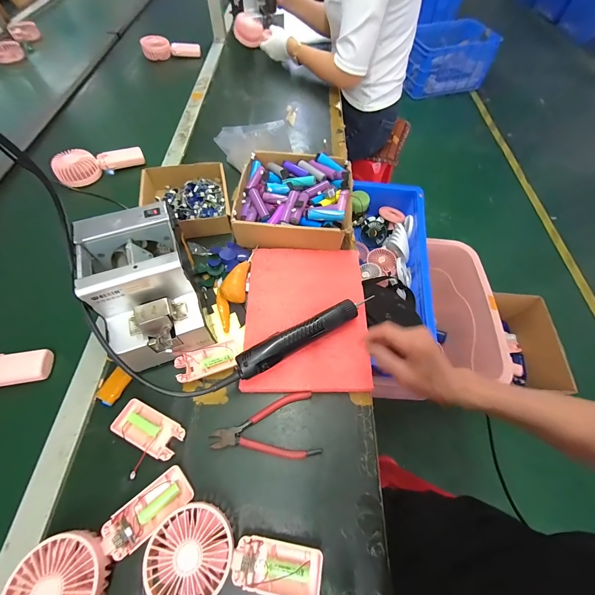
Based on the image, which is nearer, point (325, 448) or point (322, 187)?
point (325, 448)

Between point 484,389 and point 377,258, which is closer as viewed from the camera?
point 484,389

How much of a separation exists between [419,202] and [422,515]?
768 millimetres

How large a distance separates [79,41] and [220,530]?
73.92 inches

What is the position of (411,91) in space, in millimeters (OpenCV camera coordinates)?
(730, -1319, 1825)

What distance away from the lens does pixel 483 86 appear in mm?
1798

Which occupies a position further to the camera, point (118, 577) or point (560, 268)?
point (560, 268)

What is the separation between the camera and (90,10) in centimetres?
123.1

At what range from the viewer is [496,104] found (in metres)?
1.729

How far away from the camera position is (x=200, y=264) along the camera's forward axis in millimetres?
531

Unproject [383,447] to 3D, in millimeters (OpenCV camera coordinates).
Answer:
(345, 602, 1141)

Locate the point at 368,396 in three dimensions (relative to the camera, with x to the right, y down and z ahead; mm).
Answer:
(107, 147, 427)

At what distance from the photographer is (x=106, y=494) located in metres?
0.355

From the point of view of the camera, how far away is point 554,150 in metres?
1.533

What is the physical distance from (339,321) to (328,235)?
6.80 inches

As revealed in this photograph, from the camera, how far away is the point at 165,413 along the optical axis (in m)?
0.400

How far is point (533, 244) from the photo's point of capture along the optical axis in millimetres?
1421

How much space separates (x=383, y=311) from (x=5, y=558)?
0.716 metres

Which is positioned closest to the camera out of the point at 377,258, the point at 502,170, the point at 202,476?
the point at 202,476

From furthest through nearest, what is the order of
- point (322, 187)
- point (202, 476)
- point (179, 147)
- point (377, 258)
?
1. point (377, 258)
2. point (179, 147)
3. point (322, 187)
4. point (202, 476)

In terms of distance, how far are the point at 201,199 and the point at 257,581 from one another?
593 millimetres

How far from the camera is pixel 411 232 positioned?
0.834 m

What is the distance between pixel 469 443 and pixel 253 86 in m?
1.409
